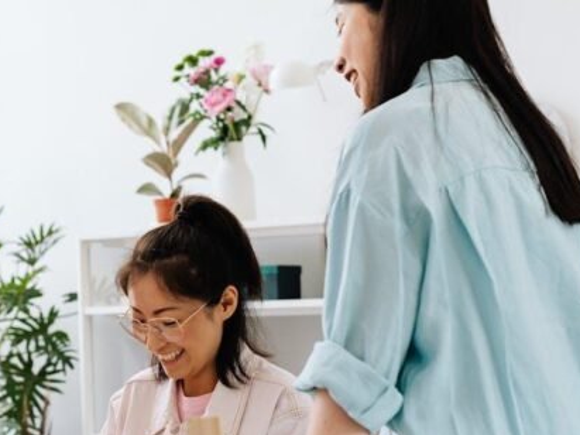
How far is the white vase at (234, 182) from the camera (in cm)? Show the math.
Endpoints: (236, 141), (242, 221)
True size ≈ 25.8 cm
Size in pixels = sqrt((242 - 236)^2 + (221 - 141)^2) = 80 px
Focal length ≈ 1310 px
Depth = focal length * true size / size in pixels = 1310 * 25.8 / 80 = 422.5 cm
